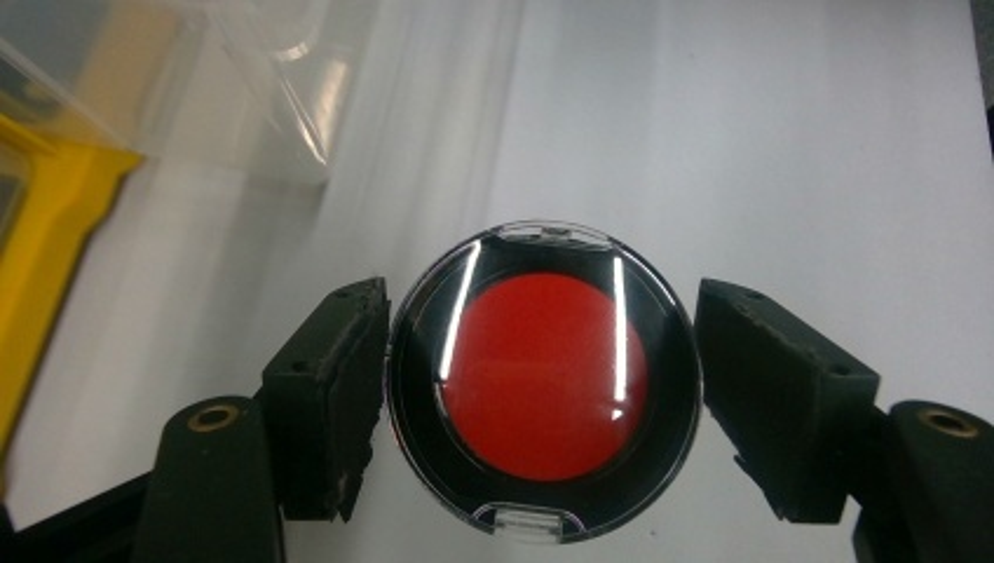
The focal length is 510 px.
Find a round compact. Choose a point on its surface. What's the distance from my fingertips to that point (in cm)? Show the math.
Where the fingertips would meet: at (540, 315), depth ~ 11.4 cm
Round compact: at (542, 367), depth ~ 8.6 cm
Ahead = object depth - fingertip depth = 8.6 - 11.4 = -2.8 cm
Right of the fingertips ~ -0.2 cm
Down from the fingertips ~ 0.7 cm
Straight-line distance = sqrt(ahead**2 + right**2 + down**2) = sqrt((-2.8)**2 + (-0.2)**2 + 0.7**2) = 2.9 cm
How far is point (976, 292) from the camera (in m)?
0.192
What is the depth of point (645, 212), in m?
0.198
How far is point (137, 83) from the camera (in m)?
0.130
